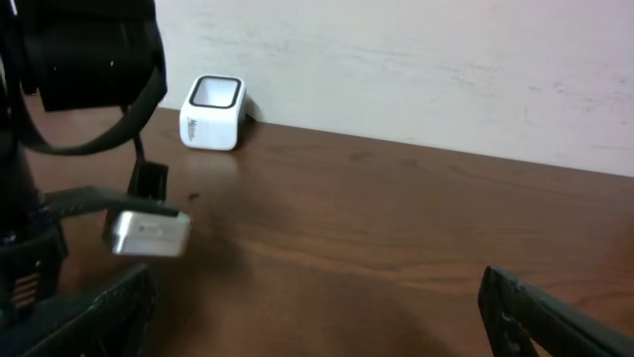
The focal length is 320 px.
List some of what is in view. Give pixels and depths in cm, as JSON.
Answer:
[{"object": "small white scanner", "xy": [211, 112], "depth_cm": 48.2}, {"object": "wall", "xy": [416, 68], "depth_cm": 53.5}]

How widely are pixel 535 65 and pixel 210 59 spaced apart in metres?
0.55

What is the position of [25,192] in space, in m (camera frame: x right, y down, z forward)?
(-0.136, 0.007, 0.150)

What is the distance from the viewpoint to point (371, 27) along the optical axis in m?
0.52

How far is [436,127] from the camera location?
1.896ft

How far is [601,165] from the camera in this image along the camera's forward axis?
1.858ft

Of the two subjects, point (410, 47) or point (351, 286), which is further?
point (410, 47)

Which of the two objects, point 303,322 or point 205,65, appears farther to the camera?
point 205,65

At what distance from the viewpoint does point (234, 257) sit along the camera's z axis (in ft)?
1.05

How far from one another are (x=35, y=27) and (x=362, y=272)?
296mm

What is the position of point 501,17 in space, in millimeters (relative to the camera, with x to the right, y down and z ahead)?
(283, -241, 480)

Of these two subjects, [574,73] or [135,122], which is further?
[574,73]

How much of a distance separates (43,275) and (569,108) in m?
0.69

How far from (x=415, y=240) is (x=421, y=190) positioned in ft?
0.38

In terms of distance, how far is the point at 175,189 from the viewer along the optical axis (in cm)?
40.7

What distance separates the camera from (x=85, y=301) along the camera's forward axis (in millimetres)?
71

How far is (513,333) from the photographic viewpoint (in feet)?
0.26

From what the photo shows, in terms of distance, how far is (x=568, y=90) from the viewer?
1.691 ft
